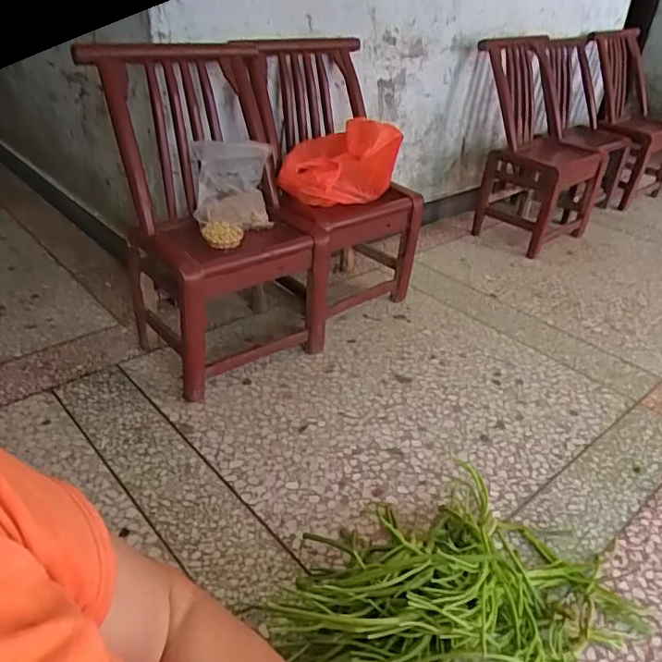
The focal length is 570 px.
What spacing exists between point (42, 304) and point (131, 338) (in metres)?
0.307

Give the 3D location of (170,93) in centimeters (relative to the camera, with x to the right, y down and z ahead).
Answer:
(-32.5, -48.0, 115.4)

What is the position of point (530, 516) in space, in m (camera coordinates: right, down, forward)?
(0.368, 0.343, 1.053)

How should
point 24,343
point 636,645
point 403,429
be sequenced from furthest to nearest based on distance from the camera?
point 24,343 > point 403,429 > point 636,645

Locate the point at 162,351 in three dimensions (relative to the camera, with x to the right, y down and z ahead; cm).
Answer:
(-40.8, 5.0, 137.8)

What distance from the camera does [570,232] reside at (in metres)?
2.388

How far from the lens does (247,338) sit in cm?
146.7

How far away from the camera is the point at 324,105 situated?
129.4 cm

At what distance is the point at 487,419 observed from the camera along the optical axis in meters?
1.281

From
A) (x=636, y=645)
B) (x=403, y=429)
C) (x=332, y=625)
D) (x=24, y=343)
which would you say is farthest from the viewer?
(x=24, y=343)

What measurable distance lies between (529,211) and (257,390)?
184.1 cm

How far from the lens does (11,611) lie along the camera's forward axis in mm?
197

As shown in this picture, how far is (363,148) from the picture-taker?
4.369ft

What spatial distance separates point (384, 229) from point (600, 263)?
1061 mm

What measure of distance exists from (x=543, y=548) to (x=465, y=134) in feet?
6.124

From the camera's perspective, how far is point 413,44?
193.8 cm

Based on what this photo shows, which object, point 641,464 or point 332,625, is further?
point 641,464

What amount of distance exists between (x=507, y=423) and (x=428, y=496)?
0.305 meters

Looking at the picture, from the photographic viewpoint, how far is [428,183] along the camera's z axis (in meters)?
2.243

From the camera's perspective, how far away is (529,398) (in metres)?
1.354

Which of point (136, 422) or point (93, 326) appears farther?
point (93, 326)

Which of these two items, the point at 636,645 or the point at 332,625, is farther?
the point at 636,645

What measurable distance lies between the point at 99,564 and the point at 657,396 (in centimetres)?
147.0
